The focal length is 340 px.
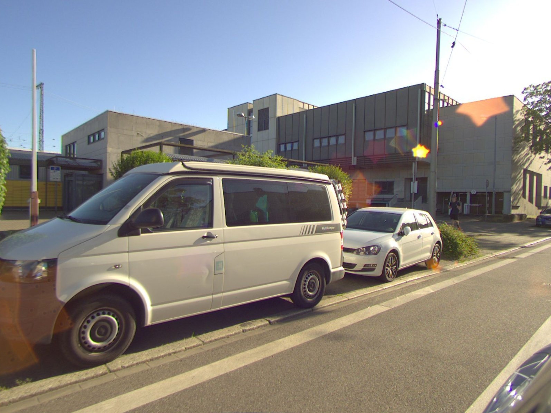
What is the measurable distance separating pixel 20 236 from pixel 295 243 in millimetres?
3247

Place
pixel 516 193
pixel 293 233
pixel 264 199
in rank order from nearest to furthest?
pixel 264 199
pixel 293 233
pixel 516 193

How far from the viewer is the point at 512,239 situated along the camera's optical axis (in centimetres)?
1600

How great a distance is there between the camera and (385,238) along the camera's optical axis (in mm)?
7100

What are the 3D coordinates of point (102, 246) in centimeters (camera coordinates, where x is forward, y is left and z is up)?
(312, 164, -37)

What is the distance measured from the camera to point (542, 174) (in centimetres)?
4578

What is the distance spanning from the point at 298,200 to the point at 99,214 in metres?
2.74

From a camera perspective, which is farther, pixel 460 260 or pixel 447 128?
pixel 447 128

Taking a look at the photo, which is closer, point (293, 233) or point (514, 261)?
point (293, 233)

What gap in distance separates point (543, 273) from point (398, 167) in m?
36.2

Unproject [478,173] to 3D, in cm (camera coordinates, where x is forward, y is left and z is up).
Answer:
(3683, -2070, 327)

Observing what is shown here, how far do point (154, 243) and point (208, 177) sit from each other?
1.02 m

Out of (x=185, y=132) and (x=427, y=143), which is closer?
(x=185, y=132)

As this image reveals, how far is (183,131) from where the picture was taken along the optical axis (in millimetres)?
25502

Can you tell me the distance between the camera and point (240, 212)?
4192mm

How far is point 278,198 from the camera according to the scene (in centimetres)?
461

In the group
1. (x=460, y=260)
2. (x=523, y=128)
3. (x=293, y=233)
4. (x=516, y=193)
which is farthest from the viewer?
(x=516, y=193)

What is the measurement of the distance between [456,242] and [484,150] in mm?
30644

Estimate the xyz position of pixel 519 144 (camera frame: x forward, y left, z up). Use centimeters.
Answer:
(3553, -2382, 587)

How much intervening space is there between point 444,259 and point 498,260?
1675mm

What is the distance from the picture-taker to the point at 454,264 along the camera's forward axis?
30.7 ft

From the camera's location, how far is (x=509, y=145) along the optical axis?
115 ft

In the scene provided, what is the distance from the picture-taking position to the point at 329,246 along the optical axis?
5388mm
